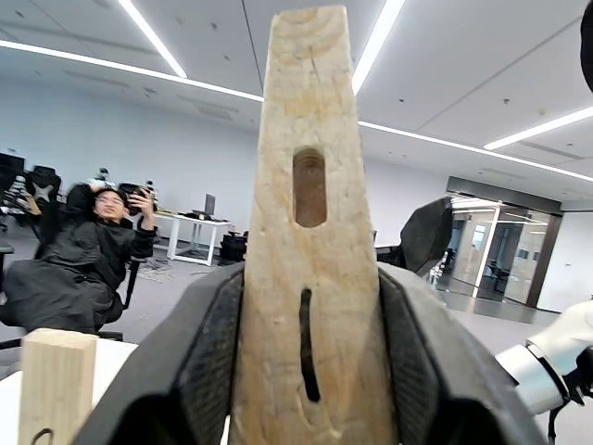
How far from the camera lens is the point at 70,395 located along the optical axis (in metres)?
0.175

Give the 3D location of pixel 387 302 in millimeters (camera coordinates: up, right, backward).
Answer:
(-16, 23, -77)

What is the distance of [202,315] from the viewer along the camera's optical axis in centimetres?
6.4

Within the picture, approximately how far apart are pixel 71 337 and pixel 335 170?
8.23 inches

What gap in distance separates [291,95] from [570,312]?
397 millimetres

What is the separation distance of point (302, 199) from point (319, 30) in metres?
0.078

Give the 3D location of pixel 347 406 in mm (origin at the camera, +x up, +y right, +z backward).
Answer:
(-41, 11, -71)

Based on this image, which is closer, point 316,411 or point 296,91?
point 316,411

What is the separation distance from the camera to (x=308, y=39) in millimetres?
116

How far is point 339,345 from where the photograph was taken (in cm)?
7.5

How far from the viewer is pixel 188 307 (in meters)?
0.067

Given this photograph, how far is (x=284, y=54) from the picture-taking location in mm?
113

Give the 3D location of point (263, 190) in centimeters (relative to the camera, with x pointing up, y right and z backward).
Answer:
(1.8, -1.4, -9.2)

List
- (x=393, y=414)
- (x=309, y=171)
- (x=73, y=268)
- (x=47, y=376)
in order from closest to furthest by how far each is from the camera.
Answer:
(x=393, y=414) → (x=309, y=171) → (x=47, y=376) → (x=73, y=268)

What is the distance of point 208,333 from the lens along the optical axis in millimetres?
63

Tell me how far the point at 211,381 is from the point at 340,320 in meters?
0.035

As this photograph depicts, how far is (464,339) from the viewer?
59mm

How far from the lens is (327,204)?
88mm

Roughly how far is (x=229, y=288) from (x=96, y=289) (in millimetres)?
1254

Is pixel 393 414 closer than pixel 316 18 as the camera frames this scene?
Yes

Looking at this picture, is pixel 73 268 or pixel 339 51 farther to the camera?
pixel 73 268

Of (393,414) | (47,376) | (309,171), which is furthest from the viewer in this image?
(47,376)
